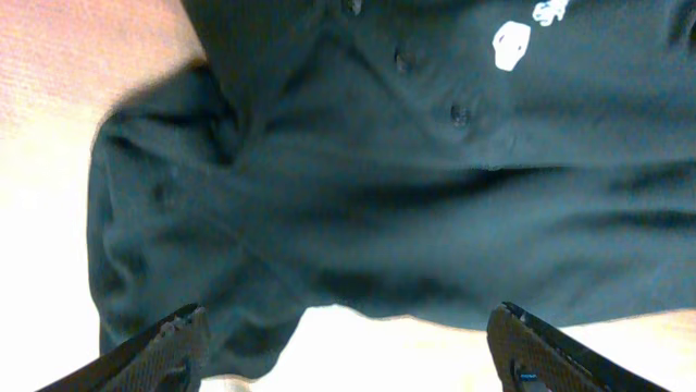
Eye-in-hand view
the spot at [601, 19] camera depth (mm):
222
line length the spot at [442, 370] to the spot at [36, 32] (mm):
327
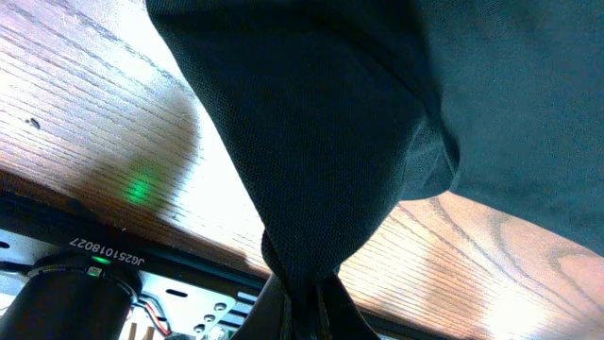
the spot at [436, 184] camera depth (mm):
216
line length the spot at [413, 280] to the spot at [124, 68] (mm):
283
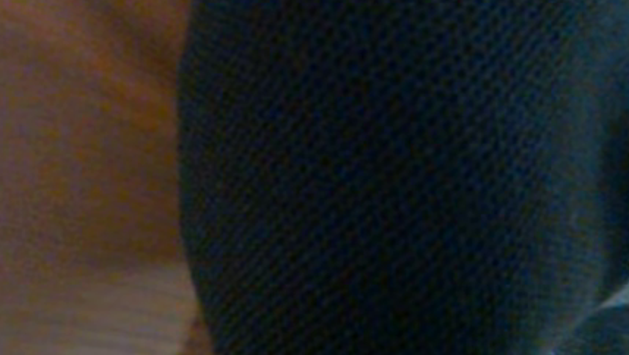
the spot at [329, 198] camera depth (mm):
68
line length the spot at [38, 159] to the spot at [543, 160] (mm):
79
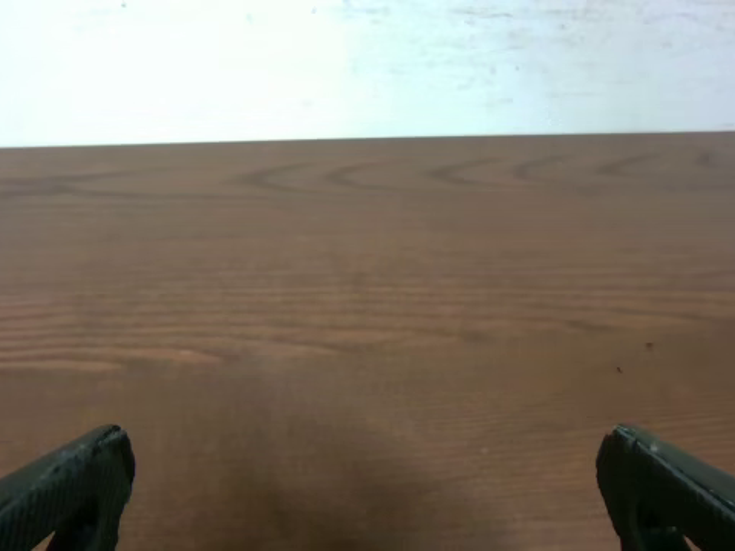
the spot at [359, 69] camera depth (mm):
559
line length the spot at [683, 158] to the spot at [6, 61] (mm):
762
